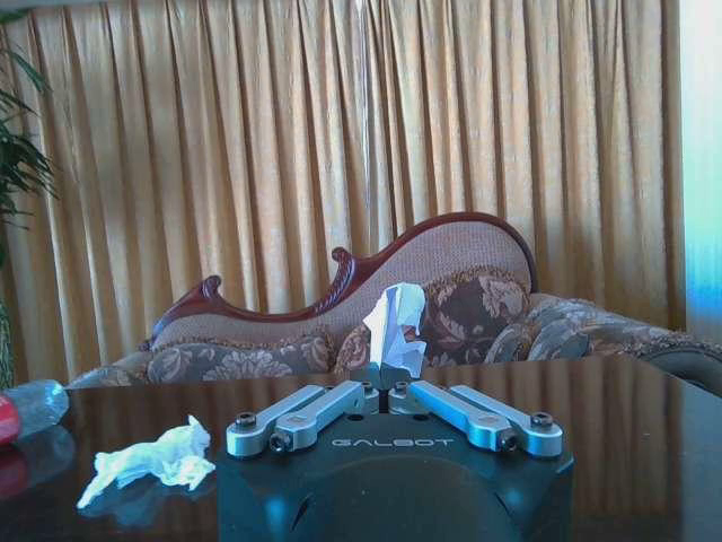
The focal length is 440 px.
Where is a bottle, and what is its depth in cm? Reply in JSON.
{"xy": [28, 410], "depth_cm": 53.4}
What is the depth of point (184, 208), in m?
2.441
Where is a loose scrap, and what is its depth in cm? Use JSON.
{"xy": [152, 463], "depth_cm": 42.2}
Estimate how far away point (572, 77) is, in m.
2.355
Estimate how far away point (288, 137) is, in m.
2.378
